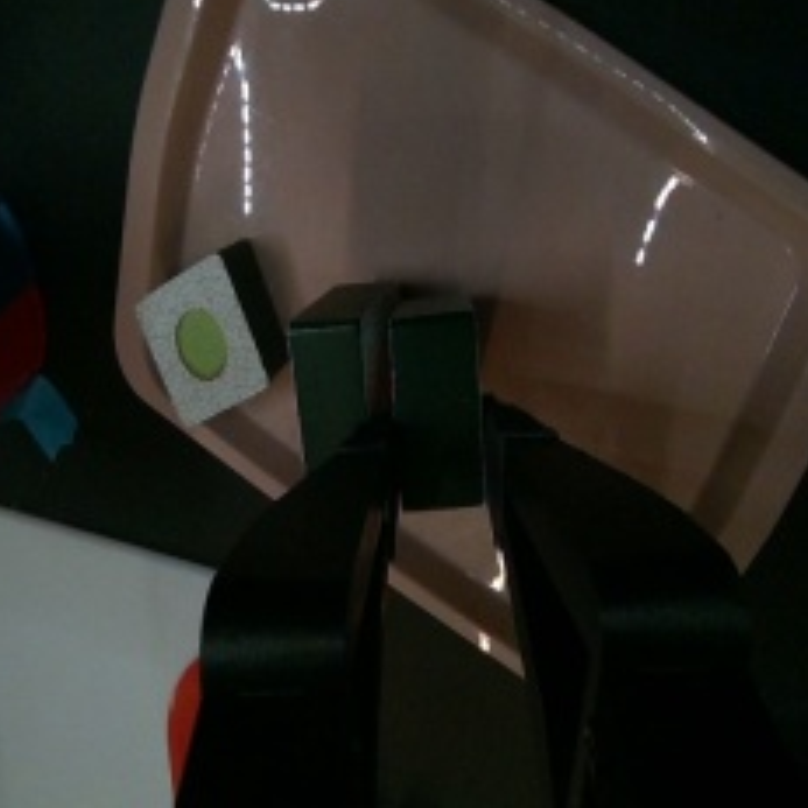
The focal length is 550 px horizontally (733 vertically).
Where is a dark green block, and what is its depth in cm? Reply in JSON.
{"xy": [435, 351], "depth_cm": 13.1}
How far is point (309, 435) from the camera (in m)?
0.141
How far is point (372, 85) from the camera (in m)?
0.167
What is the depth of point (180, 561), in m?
0.233
